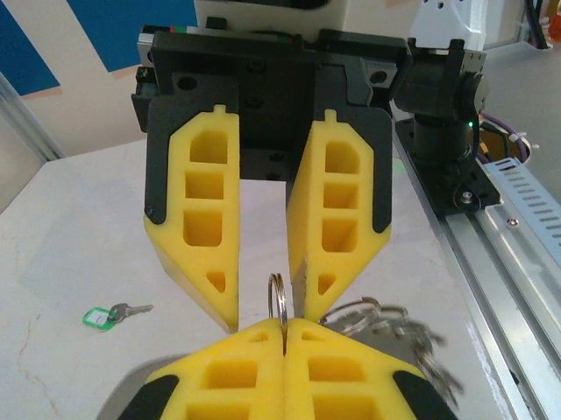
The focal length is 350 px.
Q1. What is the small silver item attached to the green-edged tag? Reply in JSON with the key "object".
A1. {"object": "key"}

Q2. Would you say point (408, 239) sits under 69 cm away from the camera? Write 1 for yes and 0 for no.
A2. 1

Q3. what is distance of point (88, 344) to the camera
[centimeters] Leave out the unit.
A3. 37.0

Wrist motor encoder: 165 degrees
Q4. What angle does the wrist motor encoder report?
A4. The wrist motor encoder reports 165 degrees.

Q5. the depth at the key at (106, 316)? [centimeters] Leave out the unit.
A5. 39.1

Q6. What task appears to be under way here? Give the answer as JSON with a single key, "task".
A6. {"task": "handling a metal key ring with two robot grippers"}

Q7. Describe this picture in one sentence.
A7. Yellow robot gripper fingers hold a metal ring above a white table, with a small key on a green tag lying off to the left and other robot hardware behind.

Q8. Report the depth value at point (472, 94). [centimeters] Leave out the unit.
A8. 33.3

